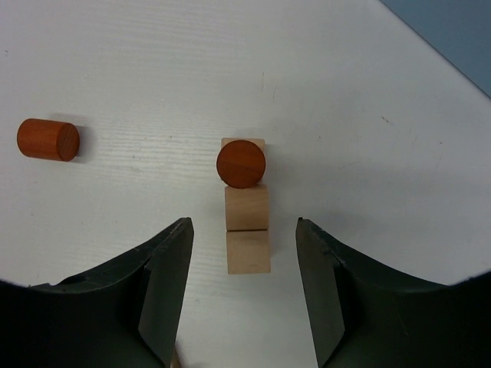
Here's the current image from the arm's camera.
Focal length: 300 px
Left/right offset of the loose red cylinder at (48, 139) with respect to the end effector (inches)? Looks like 5.3 inches to the left.
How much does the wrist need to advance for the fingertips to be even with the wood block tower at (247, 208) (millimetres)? 40 millimetres from the fingertips.
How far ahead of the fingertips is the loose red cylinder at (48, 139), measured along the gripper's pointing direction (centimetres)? Something like 7.6 centimetres.
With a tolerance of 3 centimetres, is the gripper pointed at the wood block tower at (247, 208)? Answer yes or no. No.
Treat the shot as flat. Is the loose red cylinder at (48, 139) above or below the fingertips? In the shot, the loose red cylinder at (48, 139) is above the fingertips.
